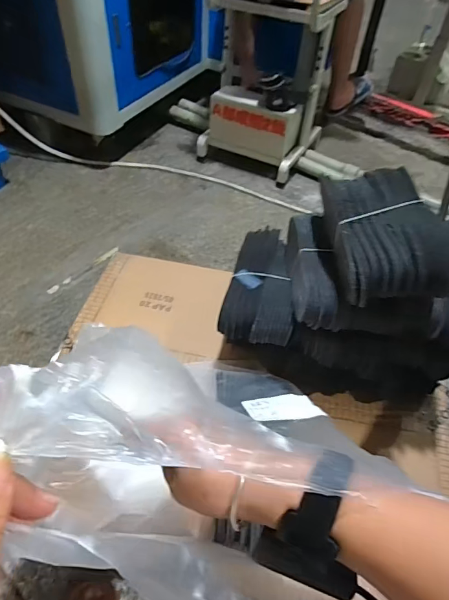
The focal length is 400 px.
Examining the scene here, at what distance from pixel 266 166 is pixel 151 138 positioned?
0.644m

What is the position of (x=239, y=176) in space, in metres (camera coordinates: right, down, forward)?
(0.061, -0.514, 1.677)

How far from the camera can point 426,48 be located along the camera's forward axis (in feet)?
7.050

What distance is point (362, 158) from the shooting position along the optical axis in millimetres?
1799

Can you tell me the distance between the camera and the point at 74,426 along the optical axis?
0.196 meters

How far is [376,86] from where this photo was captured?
90.35 inches

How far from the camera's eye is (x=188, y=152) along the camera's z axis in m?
1.802

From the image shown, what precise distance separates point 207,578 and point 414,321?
35.0cm

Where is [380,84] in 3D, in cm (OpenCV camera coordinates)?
(88.9, -122.5, 229.0)

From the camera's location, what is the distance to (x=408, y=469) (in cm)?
54.1

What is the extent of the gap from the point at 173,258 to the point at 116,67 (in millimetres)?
757

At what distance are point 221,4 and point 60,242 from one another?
0.962 metres

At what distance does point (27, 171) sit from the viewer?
1.625 meters

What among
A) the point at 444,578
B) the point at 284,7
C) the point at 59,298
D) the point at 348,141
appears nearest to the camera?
the point at 444,578

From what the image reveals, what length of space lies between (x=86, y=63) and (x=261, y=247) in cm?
115.9

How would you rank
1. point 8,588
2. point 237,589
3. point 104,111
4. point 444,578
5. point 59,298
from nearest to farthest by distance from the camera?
point 444,578, point 237,589, point 8,588, point 59,298, point 104,111

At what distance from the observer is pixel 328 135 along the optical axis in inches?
79.42

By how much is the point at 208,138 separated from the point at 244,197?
0.337 meters

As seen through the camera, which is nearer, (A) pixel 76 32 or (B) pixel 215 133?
(A) pixel 76 32

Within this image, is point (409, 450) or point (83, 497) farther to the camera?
point (409, 450)

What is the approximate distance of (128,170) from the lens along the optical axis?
5.304 ft

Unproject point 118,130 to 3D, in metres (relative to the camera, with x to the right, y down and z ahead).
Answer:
(-0.419, -0.671, 1.595)

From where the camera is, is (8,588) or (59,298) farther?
(59,298)
